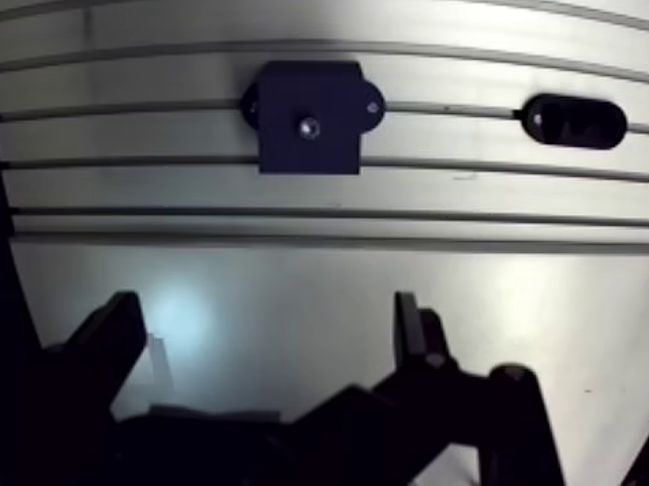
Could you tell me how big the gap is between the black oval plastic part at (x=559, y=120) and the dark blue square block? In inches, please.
4.8 in
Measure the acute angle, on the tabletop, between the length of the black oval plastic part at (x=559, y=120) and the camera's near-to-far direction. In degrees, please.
83°
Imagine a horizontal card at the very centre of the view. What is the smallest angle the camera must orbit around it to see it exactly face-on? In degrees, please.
25°
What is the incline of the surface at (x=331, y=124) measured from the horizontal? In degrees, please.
0°
